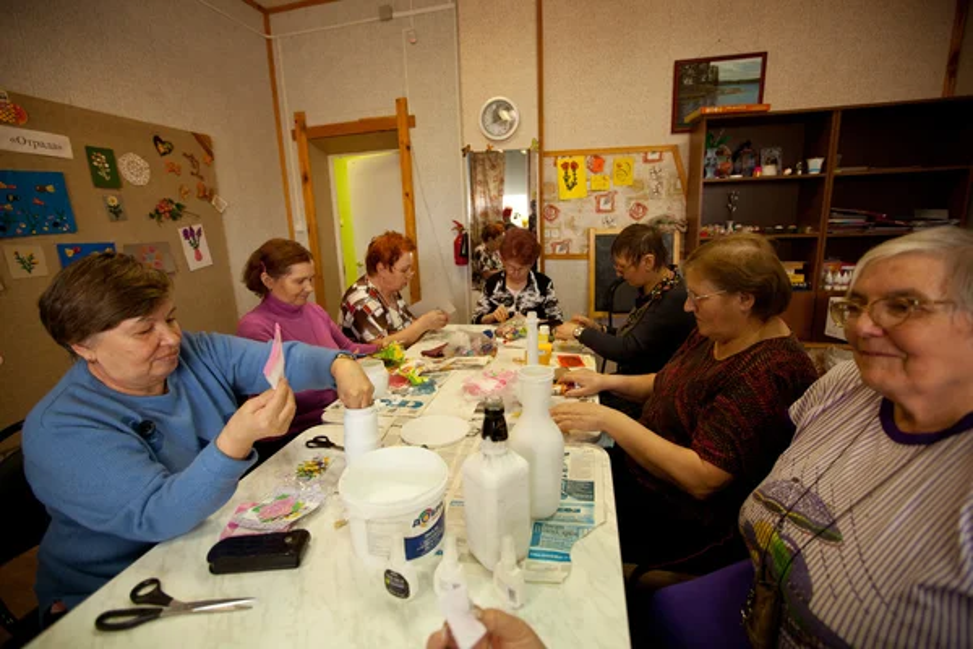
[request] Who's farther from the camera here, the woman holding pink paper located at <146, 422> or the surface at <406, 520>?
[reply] I'd go with the woman holding pink paper located at <146, 422>.
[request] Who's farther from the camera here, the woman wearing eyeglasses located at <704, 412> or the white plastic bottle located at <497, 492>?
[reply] I'd go with the woman wearing eyeglasses.
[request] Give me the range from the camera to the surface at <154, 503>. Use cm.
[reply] Looks like 85.4 cm.
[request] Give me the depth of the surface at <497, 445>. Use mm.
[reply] About 738 mm.
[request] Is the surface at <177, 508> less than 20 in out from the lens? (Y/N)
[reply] N
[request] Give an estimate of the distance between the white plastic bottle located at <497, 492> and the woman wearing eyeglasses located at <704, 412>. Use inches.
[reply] Roughly 24.0 in.
